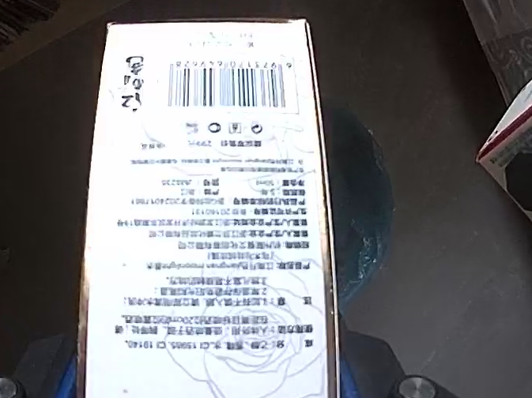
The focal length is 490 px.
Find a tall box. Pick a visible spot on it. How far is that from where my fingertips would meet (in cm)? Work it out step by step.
Where the fingertips would meet: at (206, 313), depth ≈ 13.1 cm
Tall box: at (206, 275), depth ≈ 8.5 cm
Ahead = object depth - fingertip depth = 8.5 - 13.1 = -4.6 cm
Right of the fingertips ≈ 0.0 cm
Down from the fingertips ≈ -1.9 cm
Distance = √(ahead² + right² + down²) = √((-4.6)² + 0.0² + (-1.9)²) = 5.0 cm
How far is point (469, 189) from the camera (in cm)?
72.5
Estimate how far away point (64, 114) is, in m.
0.699
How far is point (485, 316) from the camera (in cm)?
72.9
